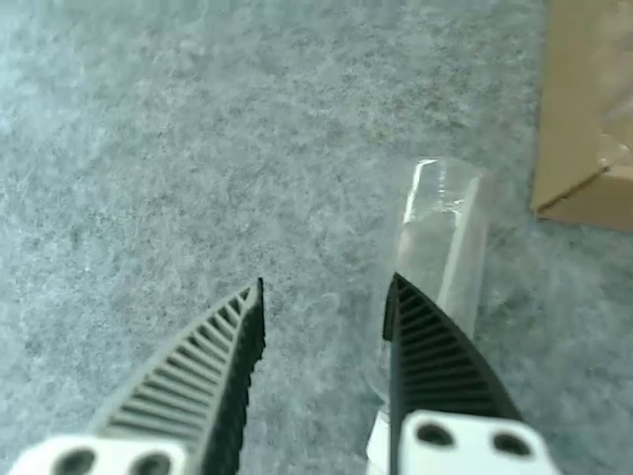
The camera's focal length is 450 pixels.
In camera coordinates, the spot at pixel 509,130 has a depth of 8 inches.
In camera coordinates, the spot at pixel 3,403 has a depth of 7 inches.
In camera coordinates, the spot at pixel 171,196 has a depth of 8 inches.
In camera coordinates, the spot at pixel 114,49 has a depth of 9 inches.
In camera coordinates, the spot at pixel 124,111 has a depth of 9 inches.
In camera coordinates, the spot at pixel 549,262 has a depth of 8 inches.
